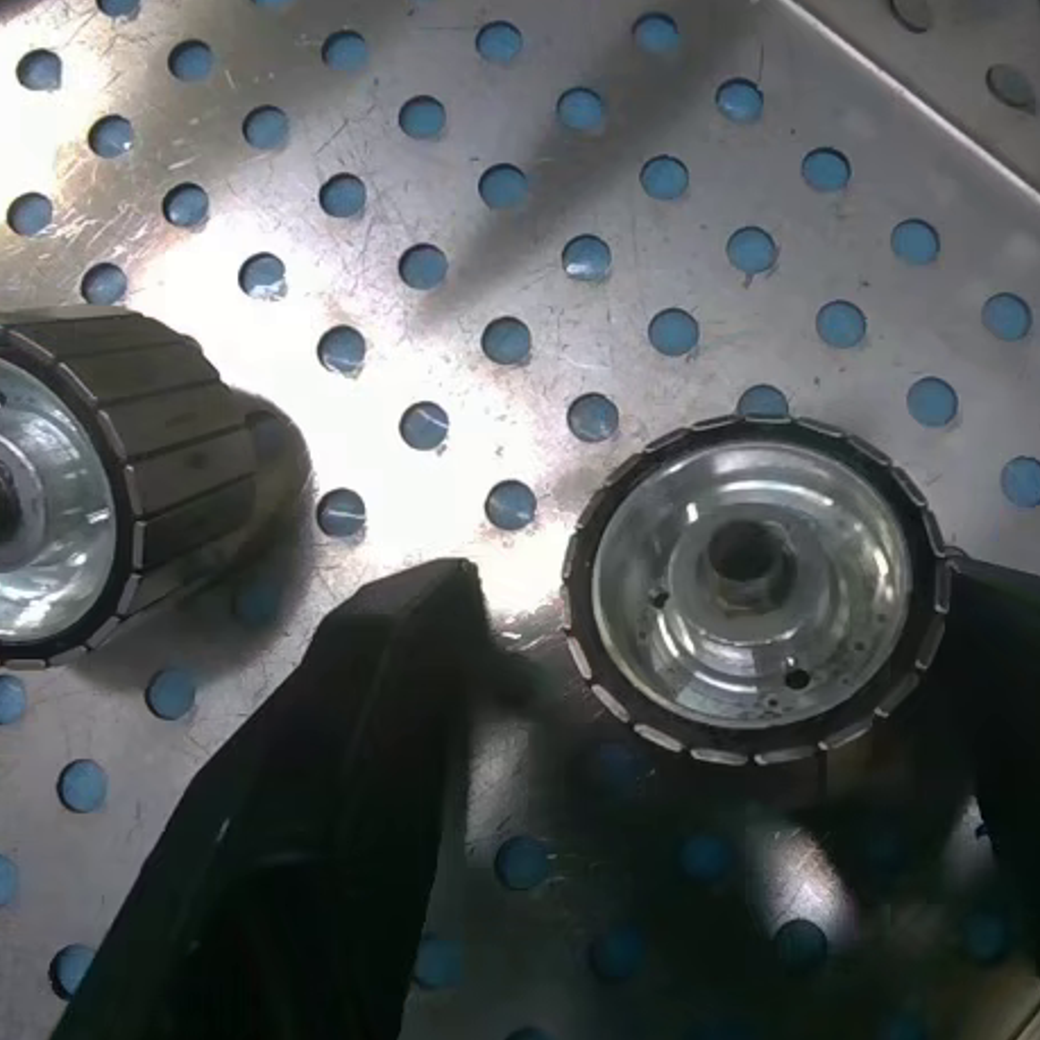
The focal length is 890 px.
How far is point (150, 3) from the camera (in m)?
0.119
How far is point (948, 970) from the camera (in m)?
0.100
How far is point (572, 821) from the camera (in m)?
0.104
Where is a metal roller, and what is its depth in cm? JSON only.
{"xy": [64, 472], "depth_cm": 8.4}
